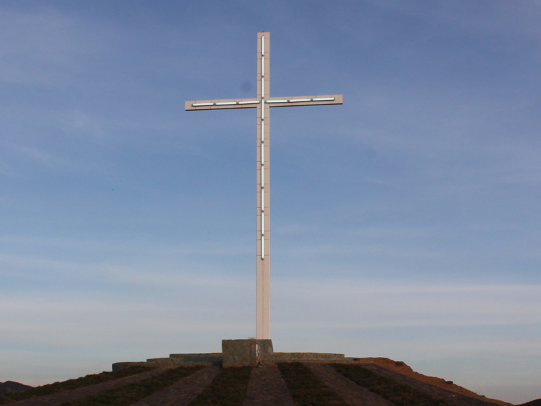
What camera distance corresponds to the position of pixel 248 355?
29.4 meters

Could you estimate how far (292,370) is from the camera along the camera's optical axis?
93.9 ft

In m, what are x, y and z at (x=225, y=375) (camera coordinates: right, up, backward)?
(-1.85, -7.09, -27.87)

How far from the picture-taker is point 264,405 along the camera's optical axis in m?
23.2

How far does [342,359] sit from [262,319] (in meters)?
5.38

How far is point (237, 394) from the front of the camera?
24610 mm

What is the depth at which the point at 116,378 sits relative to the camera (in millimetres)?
29790

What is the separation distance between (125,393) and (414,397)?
35.8ft

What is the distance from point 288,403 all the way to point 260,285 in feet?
21.8

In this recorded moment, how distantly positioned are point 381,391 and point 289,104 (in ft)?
42.1

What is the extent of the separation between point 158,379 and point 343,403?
28.0ft

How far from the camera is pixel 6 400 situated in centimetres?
2640

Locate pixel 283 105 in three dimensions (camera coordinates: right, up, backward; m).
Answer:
(0.59, 4.36, -30.35)

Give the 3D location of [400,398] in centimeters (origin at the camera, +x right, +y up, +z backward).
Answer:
(483, -725, -2518)

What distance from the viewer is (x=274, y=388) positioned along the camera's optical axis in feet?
83.9

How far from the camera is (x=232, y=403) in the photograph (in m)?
23.4

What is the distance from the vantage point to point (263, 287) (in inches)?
1144
